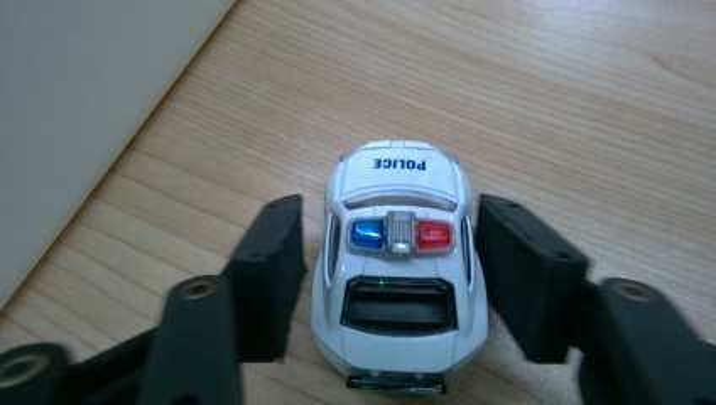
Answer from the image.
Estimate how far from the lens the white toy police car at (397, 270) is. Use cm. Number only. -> 7.7
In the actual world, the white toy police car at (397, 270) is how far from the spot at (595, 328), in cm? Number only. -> 3.6
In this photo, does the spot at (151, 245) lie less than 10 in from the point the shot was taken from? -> Yes.
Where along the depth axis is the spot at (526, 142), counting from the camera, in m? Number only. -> 0.122
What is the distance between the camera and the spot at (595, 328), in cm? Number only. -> 6.3
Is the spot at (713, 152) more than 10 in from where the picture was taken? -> No.
